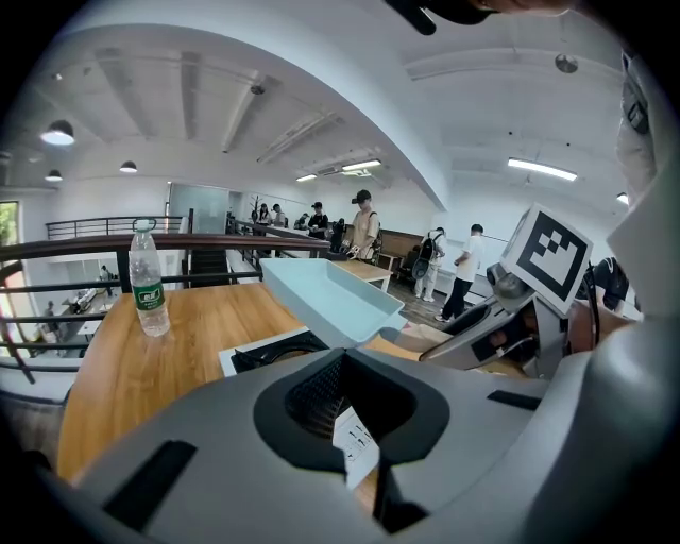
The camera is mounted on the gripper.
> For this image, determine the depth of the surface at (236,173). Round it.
4.7 m.
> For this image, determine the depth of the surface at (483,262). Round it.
3.0 m.
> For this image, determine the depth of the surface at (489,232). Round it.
2.8 m.
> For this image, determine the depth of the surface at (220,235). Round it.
0.7 m.
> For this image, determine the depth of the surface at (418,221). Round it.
4.1 m.
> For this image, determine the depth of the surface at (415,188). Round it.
4.0 m.
